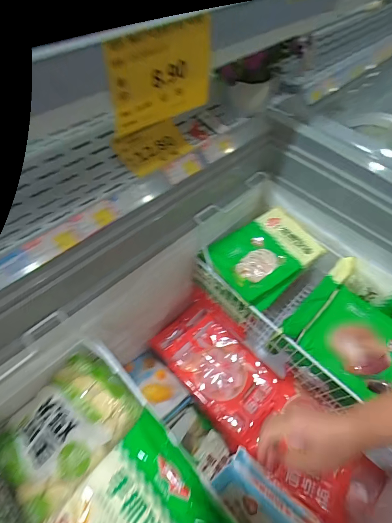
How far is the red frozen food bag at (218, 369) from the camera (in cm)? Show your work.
Edge pixels: (152, 338), (254, 455)
True size ≈ 43.9 cm
Apparent size = √((254 − 152)² + (455 − 338)²) = 155 px
Focal length ≈ 280 px
Depth = focal length × true size ÷ apparent size = 280 × 43.9 ÷ 155 = 79.3 cm
